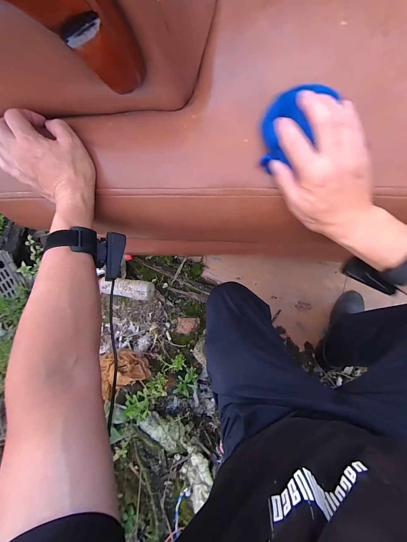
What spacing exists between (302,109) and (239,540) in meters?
0.417

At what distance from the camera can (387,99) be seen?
0.284 meters

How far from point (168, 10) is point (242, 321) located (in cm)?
51.2

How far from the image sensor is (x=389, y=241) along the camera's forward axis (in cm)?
26.3

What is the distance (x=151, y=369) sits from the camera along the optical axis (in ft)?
2.609

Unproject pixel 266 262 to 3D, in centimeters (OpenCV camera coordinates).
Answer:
(22.7, -3.0, 84.4)

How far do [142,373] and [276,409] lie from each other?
1.453ft

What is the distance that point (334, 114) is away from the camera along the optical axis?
0.864 ft

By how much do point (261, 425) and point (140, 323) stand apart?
1.667ft

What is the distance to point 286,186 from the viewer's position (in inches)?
11.45

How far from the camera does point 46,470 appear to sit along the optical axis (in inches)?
6.95

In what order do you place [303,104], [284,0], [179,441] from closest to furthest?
[303,104]
[284,0]
[179,441]

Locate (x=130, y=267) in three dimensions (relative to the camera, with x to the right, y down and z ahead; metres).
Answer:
(-0.271, -0.012, 0.877)

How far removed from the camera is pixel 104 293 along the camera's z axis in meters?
0.863

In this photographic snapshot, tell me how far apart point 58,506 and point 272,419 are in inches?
15.43

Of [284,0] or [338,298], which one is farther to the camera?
[338,298]

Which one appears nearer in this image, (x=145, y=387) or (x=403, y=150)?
(x=403, y=150)

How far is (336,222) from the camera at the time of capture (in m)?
0.278

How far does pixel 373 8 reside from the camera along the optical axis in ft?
1.036

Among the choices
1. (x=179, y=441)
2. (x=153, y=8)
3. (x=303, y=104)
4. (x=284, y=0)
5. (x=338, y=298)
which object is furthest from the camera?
(x=338, y=298)

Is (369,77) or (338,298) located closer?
(369,77)

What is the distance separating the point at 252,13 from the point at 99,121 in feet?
0.879

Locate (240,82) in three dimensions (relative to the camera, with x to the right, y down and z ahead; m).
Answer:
(0.050, -0.254, 0.318)
